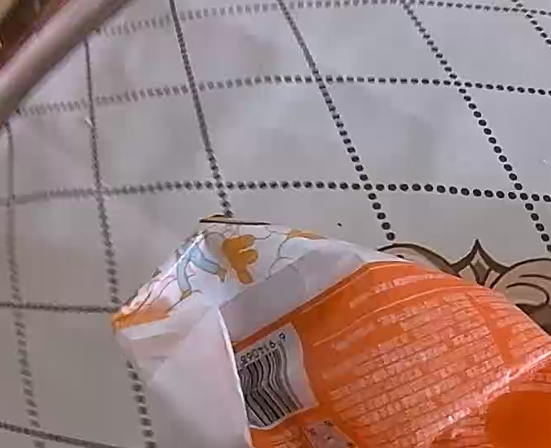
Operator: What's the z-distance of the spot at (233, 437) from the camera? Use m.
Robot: Close to 0.096 metres.
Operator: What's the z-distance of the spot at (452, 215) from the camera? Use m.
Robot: Close to 0.183 metres.
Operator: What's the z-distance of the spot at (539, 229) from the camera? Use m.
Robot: Close to 0.173 metres.
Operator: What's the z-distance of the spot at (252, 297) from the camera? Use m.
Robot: Close to 0.119 metres.
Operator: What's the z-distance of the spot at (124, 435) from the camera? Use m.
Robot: Close to 0.178 metres.
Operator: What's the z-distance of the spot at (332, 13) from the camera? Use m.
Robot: Close to 0.243 metres.
